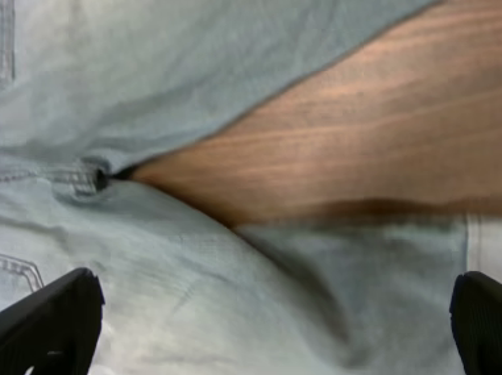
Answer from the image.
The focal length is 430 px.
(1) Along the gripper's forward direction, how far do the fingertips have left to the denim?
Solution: 0.23 m
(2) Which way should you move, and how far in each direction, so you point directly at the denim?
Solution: 0.14 m to the left / 0.02 m up
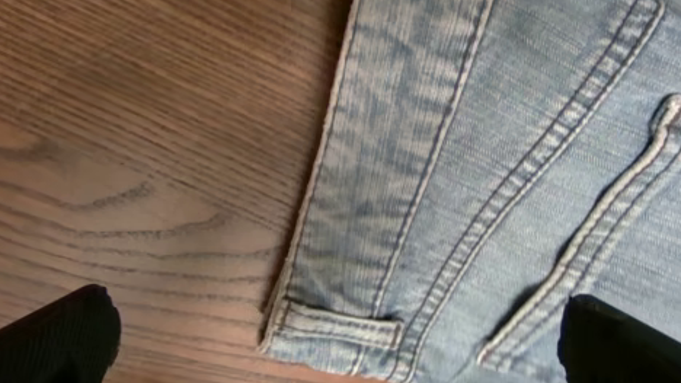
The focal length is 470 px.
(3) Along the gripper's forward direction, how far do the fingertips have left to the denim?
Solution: 0.10 m
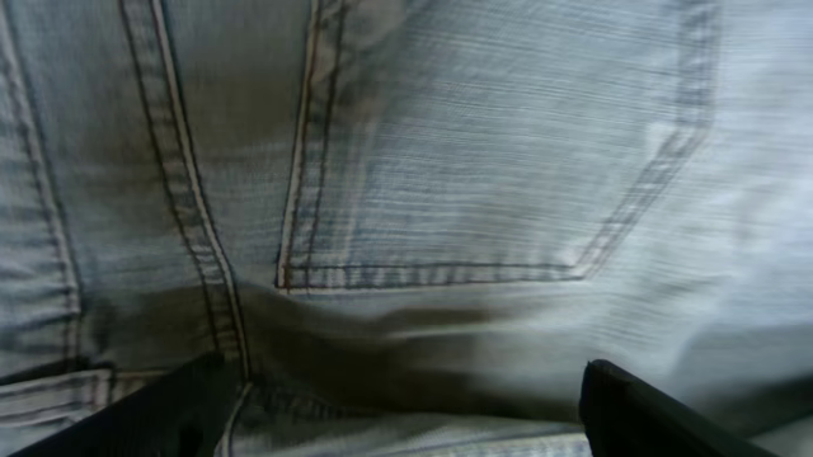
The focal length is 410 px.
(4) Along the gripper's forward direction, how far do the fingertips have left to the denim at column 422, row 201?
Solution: 0.05 m
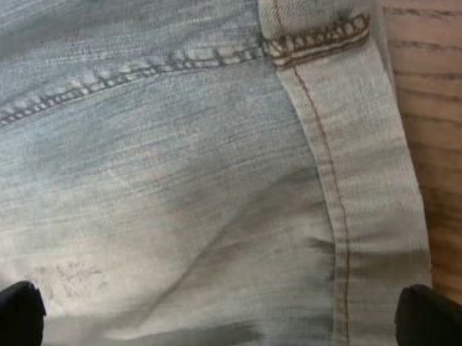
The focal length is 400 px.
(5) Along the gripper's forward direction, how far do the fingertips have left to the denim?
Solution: 0.10 m
